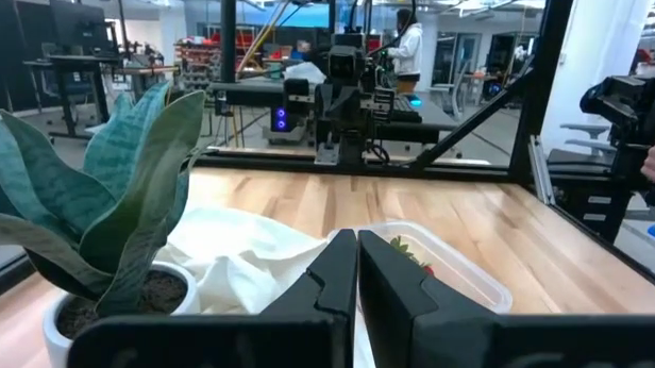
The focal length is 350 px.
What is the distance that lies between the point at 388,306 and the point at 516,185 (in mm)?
756

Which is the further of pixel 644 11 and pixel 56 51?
pixel 56 51

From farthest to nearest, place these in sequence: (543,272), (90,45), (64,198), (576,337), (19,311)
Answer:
1. (90,45)
2. (543,272)
3. (19,311)
4. (64,198)
5. (576,337)

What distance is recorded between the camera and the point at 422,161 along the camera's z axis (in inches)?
29.42

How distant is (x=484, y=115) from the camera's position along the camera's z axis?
0.71m

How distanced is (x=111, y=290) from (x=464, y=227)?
48.7 centimetres

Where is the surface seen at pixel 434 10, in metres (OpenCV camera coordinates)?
(1.254, -2.041, 4.020)

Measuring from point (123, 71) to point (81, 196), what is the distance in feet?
13.64

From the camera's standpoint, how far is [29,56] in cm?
356.9

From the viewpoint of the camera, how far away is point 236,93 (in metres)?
1.11

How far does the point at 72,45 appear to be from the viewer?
3.41 metres

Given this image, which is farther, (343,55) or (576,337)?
(343,55)

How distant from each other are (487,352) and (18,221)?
21.3 cm

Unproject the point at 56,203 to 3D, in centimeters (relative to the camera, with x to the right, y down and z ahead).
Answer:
(-16.9, 1.2, 21.1)

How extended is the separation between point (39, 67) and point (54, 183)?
447.7 cm

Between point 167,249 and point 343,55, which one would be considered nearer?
point 167,249

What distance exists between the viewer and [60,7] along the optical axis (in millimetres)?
3268

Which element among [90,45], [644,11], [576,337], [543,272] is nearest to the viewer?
[576,337]

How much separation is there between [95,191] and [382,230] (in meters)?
0.30

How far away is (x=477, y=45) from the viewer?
4.15 metres

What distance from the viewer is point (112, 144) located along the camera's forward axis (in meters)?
0.27

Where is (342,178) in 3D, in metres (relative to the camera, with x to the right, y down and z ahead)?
(0.032, -0.012, 0.722)

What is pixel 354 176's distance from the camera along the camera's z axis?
29.10 inches
